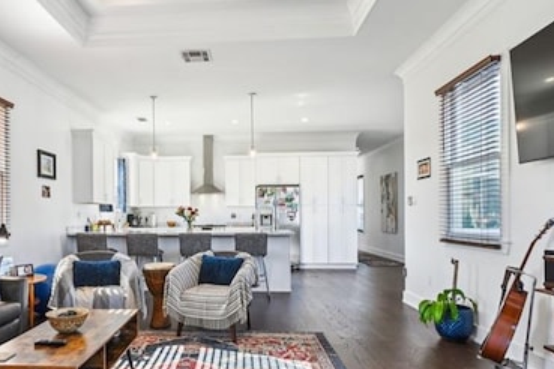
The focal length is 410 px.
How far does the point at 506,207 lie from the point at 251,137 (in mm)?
6019

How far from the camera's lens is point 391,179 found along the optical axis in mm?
10664

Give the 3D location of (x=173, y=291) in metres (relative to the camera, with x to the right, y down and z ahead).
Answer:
(-0.97, 0.99, 3.62)

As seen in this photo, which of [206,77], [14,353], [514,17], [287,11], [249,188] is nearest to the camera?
[14,353]

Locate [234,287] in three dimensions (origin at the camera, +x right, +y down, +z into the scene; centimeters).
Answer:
(-39, 93, 360)

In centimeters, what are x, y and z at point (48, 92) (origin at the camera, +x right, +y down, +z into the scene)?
(-306, -123, 517)

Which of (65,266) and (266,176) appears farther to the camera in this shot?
(266,176)

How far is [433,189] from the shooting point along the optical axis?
475 cm

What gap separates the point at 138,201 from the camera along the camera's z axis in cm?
858

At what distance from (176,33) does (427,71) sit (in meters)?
2.79

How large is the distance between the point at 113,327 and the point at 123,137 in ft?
22.2

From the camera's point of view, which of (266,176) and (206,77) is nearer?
(206,77)

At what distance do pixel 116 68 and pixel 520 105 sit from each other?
4133mm

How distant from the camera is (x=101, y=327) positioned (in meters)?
2.39

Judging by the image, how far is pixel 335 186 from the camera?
8883 mm

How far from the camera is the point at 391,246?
10551 mm

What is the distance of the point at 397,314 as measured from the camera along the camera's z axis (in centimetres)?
483

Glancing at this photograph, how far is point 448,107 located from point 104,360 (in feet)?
12.9

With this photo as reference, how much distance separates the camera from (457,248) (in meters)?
4.25

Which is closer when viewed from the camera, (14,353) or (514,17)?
(14,353)

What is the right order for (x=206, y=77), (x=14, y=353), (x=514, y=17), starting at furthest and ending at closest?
(x=206, y=77) > (x=514, y=17) > (x=14, y=353)

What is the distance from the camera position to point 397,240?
402 inches

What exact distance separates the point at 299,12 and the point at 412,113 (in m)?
1.96
